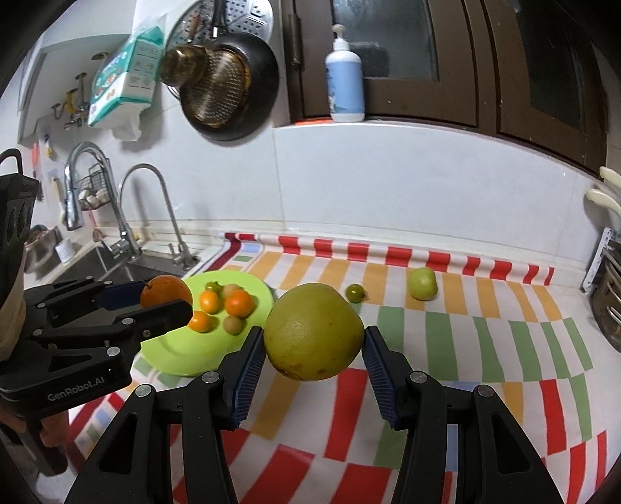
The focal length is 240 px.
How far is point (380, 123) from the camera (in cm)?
31.9
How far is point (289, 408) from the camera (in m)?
0.218
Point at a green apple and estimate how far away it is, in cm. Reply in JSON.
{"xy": [421, 280], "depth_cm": 32.3}
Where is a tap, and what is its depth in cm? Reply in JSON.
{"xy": [182, 256], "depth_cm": 47.5}
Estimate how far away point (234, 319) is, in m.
0.300
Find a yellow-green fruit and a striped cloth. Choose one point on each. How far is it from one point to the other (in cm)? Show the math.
Yellow-green fruit: pixel (313, 335), depth ≈ 9.9 cm
Striped cloth: pixel (318, 441), depth ≈ 18.5 cm
Offset in the image plane ≈ 13.8 cm
Depth offset = 18.5 - 9.9 = 8.6 cm
Distance = √(offset in the image plane² + depth offset²) = √(13.8² + 8.6²) = 16.3 cm
